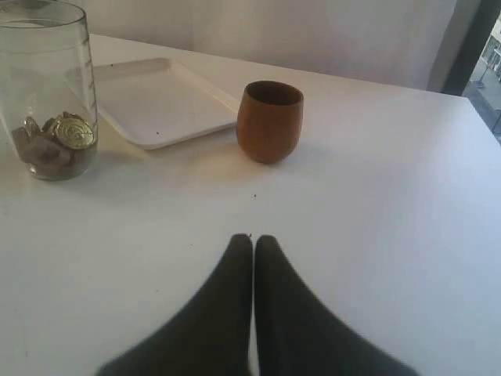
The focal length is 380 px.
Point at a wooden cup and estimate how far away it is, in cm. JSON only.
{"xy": [270, 121], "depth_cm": 40.1}
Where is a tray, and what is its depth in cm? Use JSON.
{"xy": [153, 97], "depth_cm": 54.8}
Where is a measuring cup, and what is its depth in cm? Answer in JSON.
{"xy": [46, 86], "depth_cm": 32.1}
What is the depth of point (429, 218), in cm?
39.9
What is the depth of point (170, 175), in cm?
40.6
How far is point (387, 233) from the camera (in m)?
0.372
